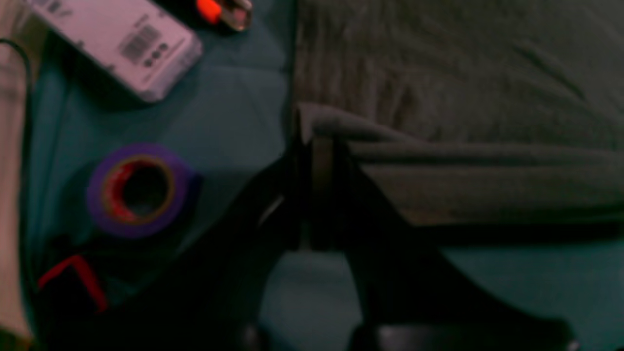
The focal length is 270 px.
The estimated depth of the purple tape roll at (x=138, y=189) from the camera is 6.1 inches.
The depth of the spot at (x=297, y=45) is 6.7 inches.
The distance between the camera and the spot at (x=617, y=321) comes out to 6.3 inches.
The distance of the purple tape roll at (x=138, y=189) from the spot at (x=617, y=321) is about 12.0 inches.
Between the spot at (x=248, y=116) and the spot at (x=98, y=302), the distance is 5.2 inches.
